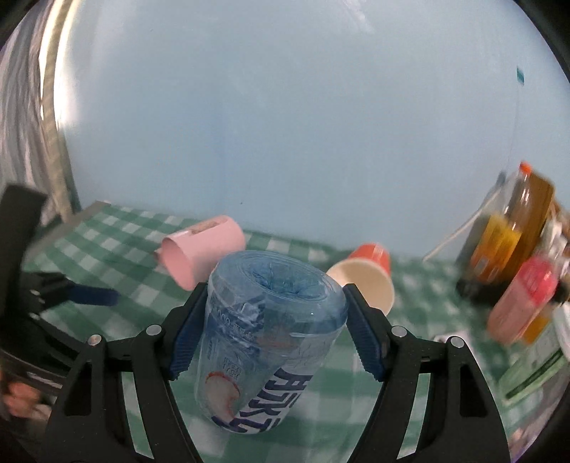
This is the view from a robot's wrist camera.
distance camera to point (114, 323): 19.0 centimeters
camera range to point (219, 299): 8.6 centimeters
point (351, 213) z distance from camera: 36.0 centimeters
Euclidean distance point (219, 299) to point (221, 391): 5.7 centimeters
